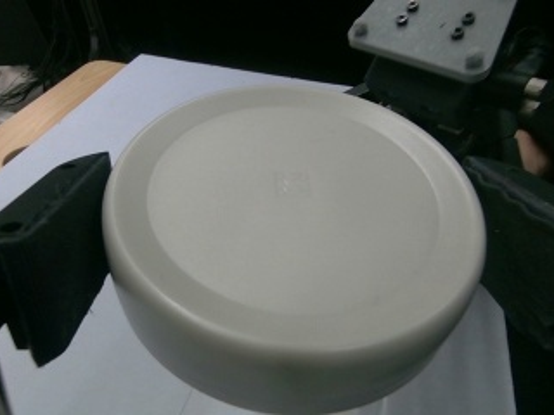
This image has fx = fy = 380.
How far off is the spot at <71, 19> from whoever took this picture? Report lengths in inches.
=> 57.9
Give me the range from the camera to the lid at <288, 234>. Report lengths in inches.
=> 3.0
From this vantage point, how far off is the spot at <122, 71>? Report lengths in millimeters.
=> 548
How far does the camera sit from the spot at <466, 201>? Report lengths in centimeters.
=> 8.1
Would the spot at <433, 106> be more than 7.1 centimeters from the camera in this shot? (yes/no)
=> yes
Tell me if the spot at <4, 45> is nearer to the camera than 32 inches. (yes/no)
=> no
